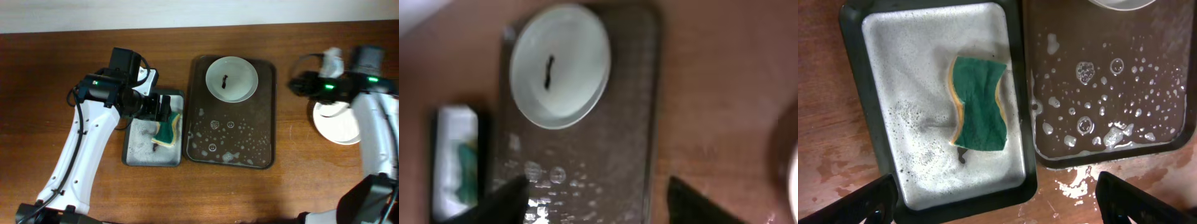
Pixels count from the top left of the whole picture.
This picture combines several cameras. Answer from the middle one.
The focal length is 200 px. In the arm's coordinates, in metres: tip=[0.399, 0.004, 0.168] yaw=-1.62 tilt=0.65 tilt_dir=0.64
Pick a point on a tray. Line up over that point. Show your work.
Tray: pixel (636, 124)
Spot straight below the gripper: (658, 147)
Offset right in the image ≈ -0.027 m
Offset up in the image ≈ 0.029 m
Image right, in the arm's axes = (cos(yaw), sin(yaw)) = (cos(-1.62), sin(-1.62)) = (-0.049, -0.999)
Image up, in the arm's axes = (-sin(yaw), cos(yaw)) = (0.999, -0.049)
Move = offset right · image right + offset up · image up = -0.027 · (-0.049, -0.999) + 0.029 · (0.999, -0.049) = (0.030, 0.026) m
Goal = tip + move = (0.399, 0.004) + (0.030, 0.026) = (0.429, 0.030) m
Length of the move = √(0.030² + 0.026²) = 0.040 m
Lined up to begin with (within 0.02 m)? 0.040 ≥ 0.02, so no
